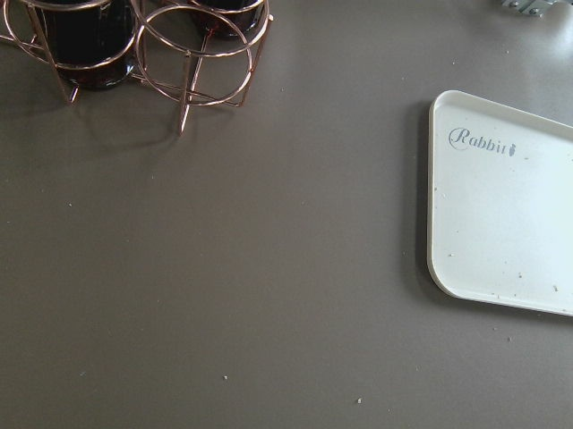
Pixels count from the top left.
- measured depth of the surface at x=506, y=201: 44.0 cm
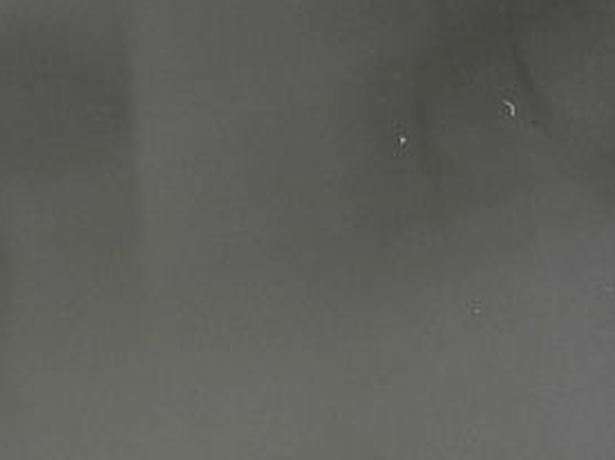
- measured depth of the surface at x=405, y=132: 43.3 cm
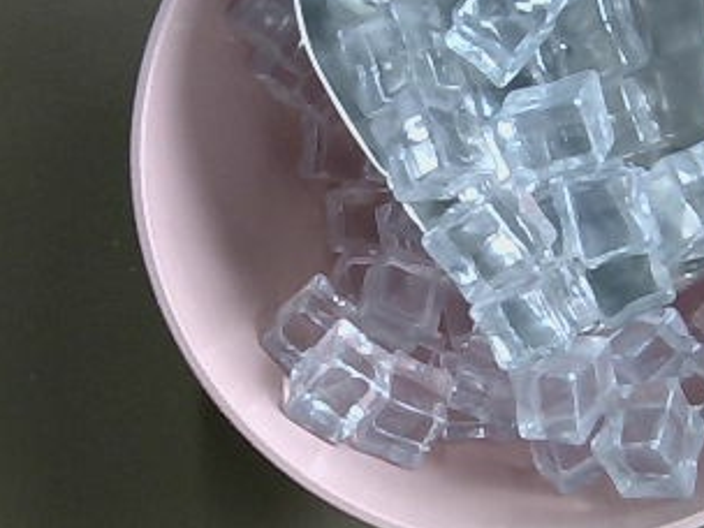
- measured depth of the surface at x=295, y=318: 31.3 cm
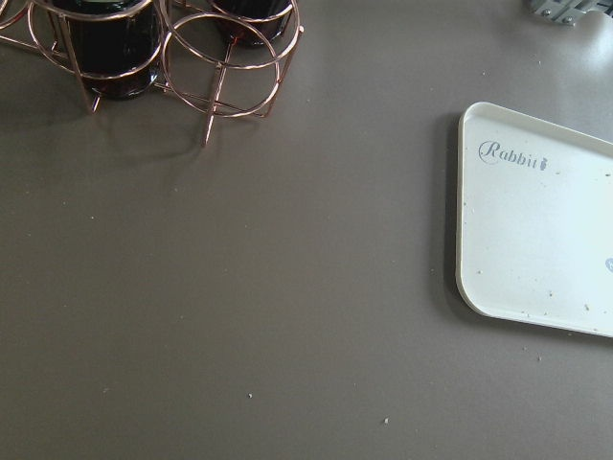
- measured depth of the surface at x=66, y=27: 25.0 cm
